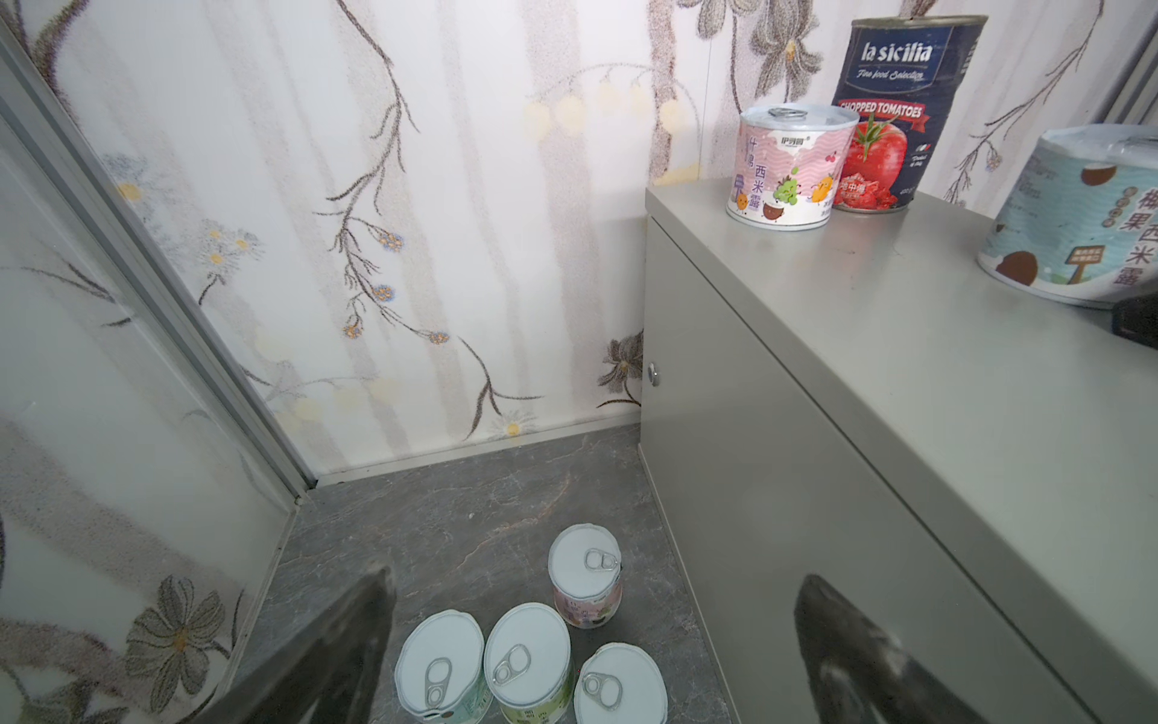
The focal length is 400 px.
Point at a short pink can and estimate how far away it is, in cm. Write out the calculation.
Location: (585, 566)
Opposite edges: (550, 577), (621, 575)
Size in pixels = √((621 - 550)² + (577 - 575)²) = 71 px
Physical size ≈ 7.0 cm
Depth = focal length · physical size / size in pixels = 400 · 7.0 / 71 = 39.4 cm
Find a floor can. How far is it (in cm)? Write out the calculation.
Location: (440, 685)
Opposite edges: (393, 677), (481, 663)
Size in pixels = √((481 - 393)² + (677 - 663)²) = 89 px
Physical size ≈ 7.4 cm
Depth = focal length · physical size / size in pixels = 400 · 7.4 / 89 = 33.3 cm
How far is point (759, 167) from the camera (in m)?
0.272
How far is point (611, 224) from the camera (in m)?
0.511
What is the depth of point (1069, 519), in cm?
11.6
